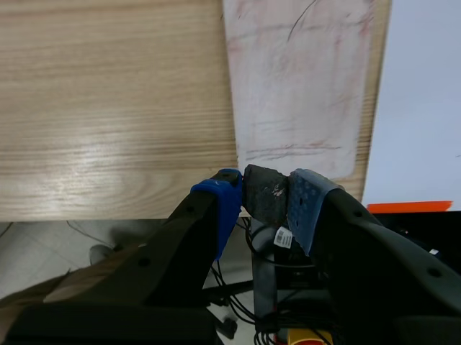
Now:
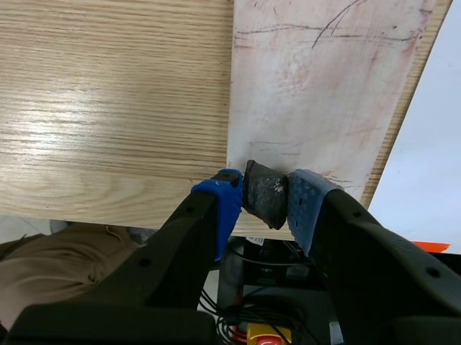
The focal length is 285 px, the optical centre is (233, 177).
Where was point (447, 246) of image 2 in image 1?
[450, 203]
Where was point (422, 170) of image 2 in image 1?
[407, 132]
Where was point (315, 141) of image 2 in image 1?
[305, 116]
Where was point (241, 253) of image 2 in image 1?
[272, 259]
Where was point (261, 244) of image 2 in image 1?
[289, 247]
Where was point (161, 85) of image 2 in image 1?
[178, 91]
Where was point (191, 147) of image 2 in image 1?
[207, 140]
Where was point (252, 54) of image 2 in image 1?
[243, 54]
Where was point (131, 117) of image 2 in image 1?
[157, 121]
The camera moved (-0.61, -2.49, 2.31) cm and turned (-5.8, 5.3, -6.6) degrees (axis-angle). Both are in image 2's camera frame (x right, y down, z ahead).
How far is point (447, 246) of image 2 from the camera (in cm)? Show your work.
In image 1: (450, 203)
Lens distortion: small
Without the rotation = (450, 203) rotated by (5.8, -5.3, 6.6) degrees = (407, 195)
Shift in y = 195 - 246 = -51 px
Pixels from centre = 195 - 177 = 18 px
Depth = (focal length * move down - pixels from centre * move ahead) / shift = (285 * (-2.49) - 18 * 2.31) / (-51) = (-709.65 - 41.58) / (-51) = -751.23 / (-51) = 14.7 cm
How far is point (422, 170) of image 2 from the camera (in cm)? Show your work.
In image 1: (407, 132)
Lens distortion: small
Without the rotation = (407, 132) rotated by (5.8, -5.3, 6.6) degrees = (381, 123)
Shift in y = 123 - 170 = -47 px
Pixels from centre = 123 - 177 = -54 px
Depth = (focal length * move down - pixels from centre * move ahead) / shift = (285 * (-2.49) - (-54) * 2.31) / (-47) = (-709.65 - (-124.74)) / (-47) = -584.91 / (-47) = 12.4 cm
